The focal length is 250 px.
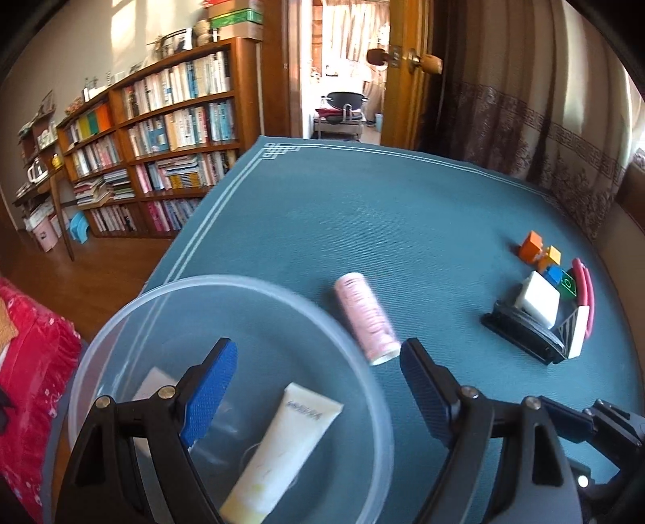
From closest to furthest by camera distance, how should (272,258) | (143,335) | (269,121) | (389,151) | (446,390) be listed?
(446,390), (143,335), (272,258), (389,151), (269,121)

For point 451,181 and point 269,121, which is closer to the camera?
point 451,181

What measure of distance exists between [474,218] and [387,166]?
0.558 ft

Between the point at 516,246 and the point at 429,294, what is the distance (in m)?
0.183

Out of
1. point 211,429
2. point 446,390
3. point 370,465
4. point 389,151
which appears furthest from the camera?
point 389,151

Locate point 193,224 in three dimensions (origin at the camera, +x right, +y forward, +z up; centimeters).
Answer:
(-15.3, 27.3, 6.3)

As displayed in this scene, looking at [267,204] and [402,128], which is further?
[402,128]

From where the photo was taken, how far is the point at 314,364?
15.5cm

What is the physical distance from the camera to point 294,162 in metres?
0.382

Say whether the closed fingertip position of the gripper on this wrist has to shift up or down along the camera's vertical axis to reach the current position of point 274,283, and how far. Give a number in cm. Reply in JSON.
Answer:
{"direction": "up", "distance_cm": 2.8}

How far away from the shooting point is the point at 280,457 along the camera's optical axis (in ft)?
0.339

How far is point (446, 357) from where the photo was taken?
16.5 cm

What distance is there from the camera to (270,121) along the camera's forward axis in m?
1.041

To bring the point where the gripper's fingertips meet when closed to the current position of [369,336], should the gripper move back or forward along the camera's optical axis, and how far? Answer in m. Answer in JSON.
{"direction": "forward", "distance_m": 0.025}

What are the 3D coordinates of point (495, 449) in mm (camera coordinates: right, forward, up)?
(130, 110, -127)

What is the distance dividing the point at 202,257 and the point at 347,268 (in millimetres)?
146

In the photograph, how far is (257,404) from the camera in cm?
14.3

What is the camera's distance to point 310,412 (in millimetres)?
128

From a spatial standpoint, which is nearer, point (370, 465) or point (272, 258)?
point (370, 465)

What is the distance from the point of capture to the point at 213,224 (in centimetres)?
27.1

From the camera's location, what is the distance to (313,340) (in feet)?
0.499

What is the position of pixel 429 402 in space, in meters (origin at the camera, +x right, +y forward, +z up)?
(0.041, 0.076, -0.047)

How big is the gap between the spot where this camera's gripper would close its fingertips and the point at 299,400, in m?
0.042

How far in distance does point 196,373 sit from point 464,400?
3.90 inches

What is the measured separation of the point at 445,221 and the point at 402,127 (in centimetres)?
37.2

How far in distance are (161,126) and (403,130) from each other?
116.1 cm

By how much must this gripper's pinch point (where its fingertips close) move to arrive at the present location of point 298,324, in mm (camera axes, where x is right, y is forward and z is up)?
(-12, 26, 3)
